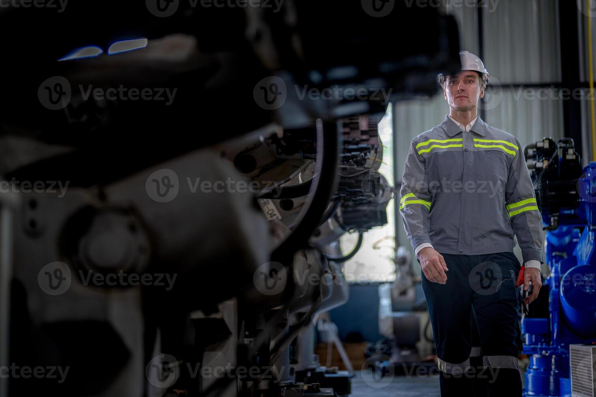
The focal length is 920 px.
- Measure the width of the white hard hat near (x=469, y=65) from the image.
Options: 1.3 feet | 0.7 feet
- 0.7 feet
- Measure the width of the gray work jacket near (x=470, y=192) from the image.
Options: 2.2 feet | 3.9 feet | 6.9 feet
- 2.2 feet
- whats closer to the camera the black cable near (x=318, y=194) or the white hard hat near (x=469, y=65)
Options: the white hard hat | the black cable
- the black cable
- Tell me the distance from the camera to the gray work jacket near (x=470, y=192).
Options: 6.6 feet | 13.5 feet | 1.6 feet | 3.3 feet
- 13.5 feet
